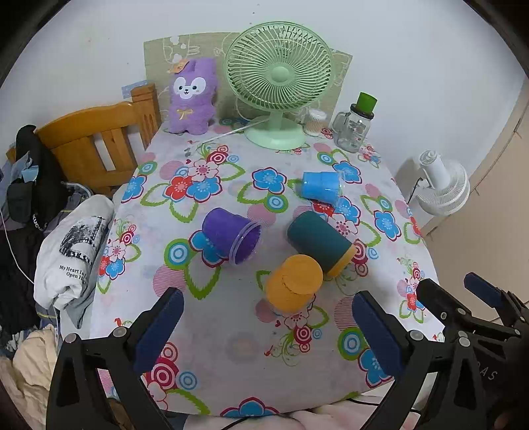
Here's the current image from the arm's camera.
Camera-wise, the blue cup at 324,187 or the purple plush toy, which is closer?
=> blue cup
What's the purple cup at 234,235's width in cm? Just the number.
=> 6.3
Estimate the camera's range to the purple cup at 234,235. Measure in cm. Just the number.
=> 27.1
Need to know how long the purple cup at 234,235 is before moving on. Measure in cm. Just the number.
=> 9.3
